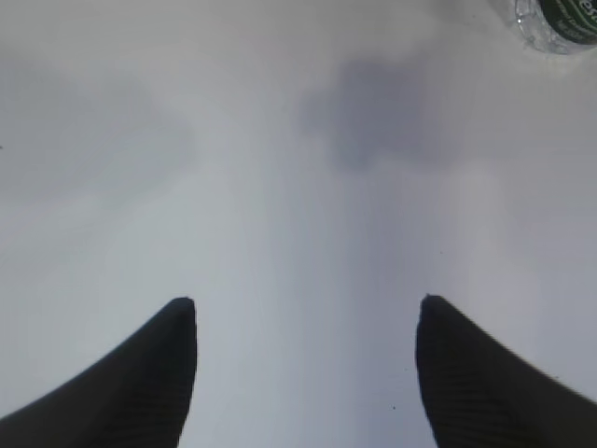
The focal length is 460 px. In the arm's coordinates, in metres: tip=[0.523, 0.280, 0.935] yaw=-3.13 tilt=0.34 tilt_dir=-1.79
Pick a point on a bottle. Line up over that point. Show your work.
Bottle: pixel (561, 27)
Spot straight below the gripper: (282, 250)
Error right in the picture ≈ 0.149 m
Error up in the picture ≈ 0.126 m
Picture right, in the arm's axes = (cos(yaw), sin(yaw)) = (cos(-3.13), sin(-3.13)) = (-1.000, -0.012)
Picture up, in the arm's axes = (-sin(yaw), cos(yaw)) = (0.012, -1.000)
Move = error right × picture right + error up × picture up = 0.149 × (-1.000, -0.012) + 0.126 × (0.012, -1.000) = (-0.147, -0.128) m
Target = tip + move = (0.523, 0.280) + (-0.147, -0.128) = (0.376, 0.152) m
Length of the move = √((-0.147)² + (-0.128)²) = 0.195 m
Lined up to begin with (within 0.02 m)? 0.195 ≥ 0.02, so no
